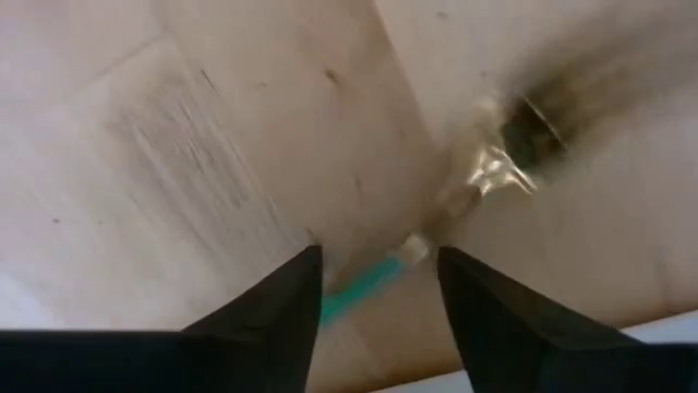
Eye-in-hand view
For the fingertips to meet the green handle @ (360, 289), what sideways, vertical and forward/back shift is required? 7 millimetres left; 12 millimetres down; 1 millimetre forward
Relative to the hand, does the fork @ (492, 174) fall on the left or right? right
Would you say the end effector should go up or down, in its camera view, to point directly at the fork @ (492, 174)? up
